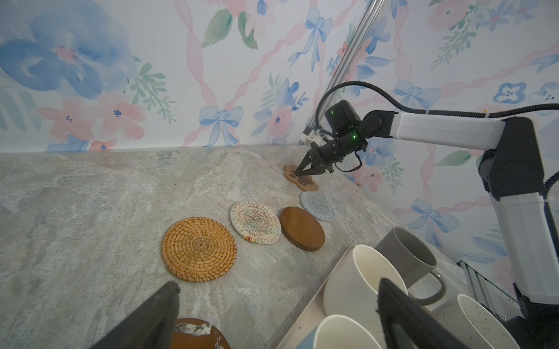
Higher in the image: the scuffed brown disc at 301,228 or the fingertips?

The scuffed brown disc at 301,228

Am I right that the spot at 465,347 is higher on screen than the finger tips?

No

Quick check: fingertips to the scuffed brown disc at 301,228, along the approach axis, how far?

Approx. 26.9 cm

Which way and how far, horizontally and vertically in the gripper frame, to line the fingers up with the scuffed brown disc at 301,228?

Right: 6.1 cm / down: 18.9 cm

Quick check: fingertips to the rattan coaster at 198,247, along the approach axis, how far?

Approx. 15.7 cm

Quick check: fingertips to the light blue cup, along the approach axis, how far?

Approx. 4.4 cm

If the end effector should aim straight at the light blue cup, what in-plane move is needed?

Right: 6.3 cm / down: 12.2 cm

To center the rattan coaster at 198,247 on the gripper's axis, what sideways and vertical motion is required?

Left: 11.0 cm / down: 12.7 cm

